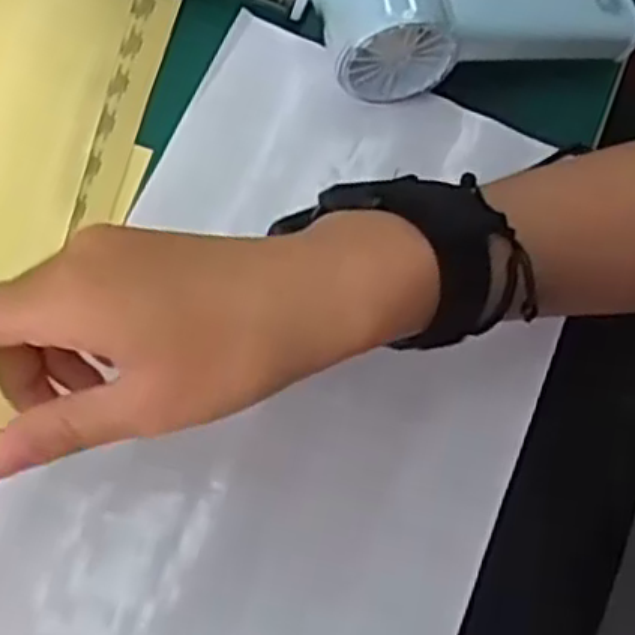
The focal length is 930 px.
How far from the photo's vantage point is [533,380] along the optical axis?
0.394 metres

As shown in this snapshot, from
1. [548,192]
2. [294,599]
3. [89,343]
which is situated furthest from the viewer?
[294,599]

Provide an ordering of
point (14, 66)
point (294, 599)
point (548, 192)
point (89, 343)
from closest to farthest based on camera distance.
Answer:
point (89, 343) → point (548, 192) → point (294, 599) → point (14, 66)

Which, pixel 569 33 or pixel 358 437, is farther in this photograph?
pixel 569 33

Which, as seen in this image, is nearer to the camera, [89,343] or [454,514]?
[89,343]

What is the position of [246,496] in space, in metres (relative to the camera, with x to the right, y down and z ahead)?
(-0.028, 0.070, 0.382)

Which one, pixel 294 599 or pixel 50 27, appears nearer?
pixel 294 599

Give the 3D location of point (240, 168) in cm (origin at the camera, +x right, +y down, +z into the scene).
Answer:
(-3.6, -6.9, 42.7)

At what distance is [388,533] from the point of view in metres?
0.385

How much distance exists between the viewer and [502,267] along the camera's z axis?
0.324 metres

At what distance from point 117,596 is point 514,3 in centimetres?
31.3

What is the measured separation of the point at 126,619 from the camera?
1.224 ft

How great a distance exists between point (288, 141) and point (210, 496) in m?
0.165

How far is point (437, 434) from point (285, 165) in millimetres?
140

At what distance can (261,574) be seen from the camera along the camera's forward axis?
0.379 metres

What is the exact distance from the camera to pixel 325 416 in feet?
1.272

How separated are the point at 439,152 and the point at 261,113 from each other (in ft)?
0.285

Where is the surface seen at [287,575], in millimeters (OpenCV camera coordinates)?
(-12, 100, 380)

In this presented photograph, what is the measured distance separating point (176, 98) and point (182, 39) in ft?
0.108

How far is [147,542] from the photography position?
1.237 feet

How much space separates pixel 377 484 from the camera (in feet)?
1.273

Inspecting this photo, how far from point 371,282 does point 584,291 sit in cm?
10.2

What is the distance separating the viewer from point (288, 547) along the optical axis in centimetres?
38.1
